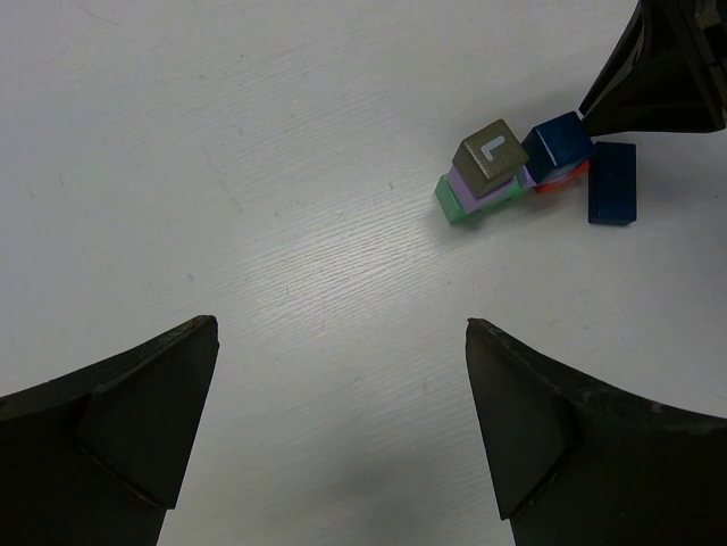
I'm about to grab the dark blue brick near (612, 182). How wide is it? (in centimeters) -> Approximately 3.3 cm.
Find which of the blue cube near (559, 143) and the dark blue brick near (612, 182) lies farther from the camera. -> The dark blue brick.
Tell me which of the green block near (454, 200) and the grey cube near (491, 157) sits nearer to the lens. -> The grey cube.
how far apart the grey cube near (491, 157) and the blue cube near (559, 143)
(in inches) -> Approximately 2.0 in.
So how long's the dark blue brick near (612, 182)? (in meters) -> Approximately 0.062 m.
